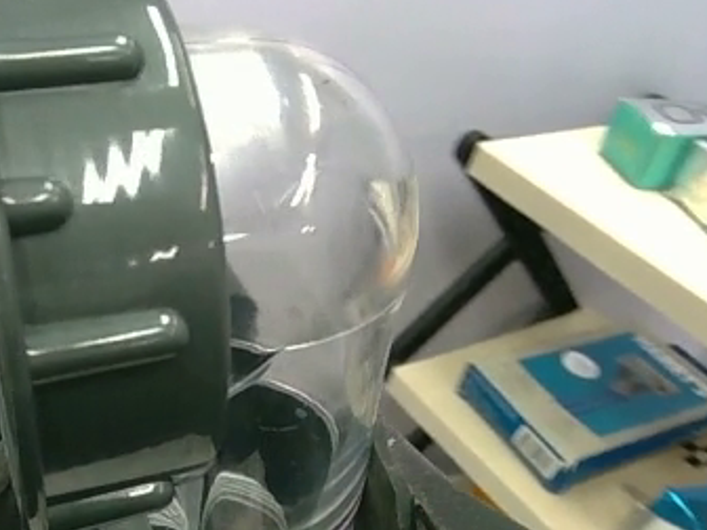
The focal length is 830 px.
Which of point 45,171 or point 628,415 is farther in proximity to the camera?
point 628,415

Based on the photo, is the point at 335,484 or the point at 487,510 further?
the point at 335,484

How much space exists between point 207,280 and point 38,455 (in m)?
0.026

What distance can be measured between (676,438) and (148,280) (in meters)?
0.638

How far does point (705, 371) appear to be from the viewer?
71.2 cm

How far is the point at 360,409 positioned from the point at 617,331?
0.655m

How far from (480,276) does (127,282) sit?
621 mm

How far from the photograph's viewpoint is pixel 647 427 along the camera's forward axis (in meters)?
0.634

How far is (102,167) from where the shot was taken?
0.273ft

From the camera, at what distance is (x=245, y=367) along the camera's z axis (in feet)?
0.326

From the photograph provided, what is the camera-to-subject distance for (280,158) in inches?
3.83

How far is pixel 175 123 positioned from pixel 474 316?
0.684 m

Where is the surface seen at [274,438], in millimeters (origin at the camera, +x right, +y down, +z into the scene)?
(-11, 23, 109)

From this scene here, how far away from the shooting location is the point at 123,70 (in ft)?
0.281

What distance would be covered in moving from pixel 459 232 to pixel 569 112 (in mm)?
130

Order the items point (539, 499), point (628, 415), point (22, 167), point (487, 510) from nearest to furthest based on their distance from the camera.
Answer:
point (22, 167), point (487, 510), point (539, 499), point (628, 415)

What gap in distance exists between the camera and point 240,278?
0.094 m

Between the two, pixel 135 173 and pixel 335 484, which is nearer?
pixel 135 173

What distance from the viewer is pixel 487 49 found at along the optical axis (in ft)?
2.140

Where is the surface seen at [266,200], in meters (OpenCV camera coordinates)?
(-0.010, -0.007, 0.095)

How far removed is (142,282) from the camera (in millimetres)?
85

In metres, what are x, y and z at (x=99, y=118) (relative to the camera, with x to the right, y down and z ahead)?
(-0.026, -0.015, 0.084)

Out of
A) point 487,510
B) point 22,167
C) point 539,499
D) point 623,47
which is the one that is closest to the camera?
point 22,167
